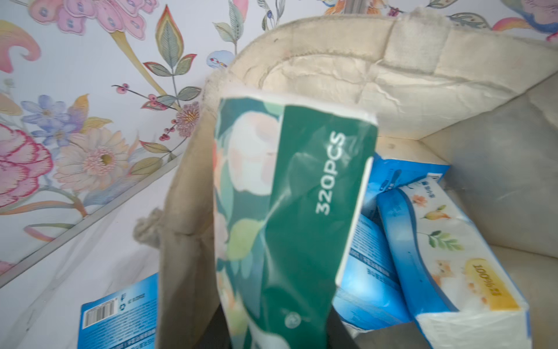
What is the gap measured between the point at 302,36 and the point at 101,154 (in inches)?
16.21

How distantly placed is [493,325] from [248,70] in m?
0.246

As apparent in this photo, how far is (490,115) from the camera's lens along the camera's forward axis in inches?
5.66

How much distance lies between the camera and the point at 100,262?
35.6cm

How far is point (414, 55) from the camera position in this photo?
13.3cm

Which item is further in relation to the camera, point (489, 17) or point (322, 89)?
point (489, 17)

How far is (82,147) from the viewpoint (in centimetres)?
33.7

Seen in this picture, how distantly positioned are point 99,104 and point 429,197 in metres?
0.473

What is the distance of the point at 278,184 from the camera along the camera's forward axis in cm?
5.5

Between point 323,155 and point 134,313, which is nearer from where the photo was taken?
point 323,155

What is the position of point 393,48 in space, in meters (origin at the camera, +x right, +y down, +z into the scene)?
(0.081, -0.079, 0.135)

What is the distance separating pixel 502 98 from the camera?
5.17 inches

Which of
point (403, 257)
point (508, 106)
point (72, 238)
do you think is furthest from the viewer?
point (72, 238)

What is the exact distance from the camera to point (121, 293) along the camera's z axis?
271 millimetres

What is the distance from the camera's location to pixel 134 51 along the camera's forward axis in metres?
0.301

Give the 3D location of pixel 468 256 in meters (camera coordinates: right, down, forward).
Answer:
(0.153, 0.065, 0.156)

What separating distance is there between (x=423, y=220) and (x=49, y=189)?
22.15 inches
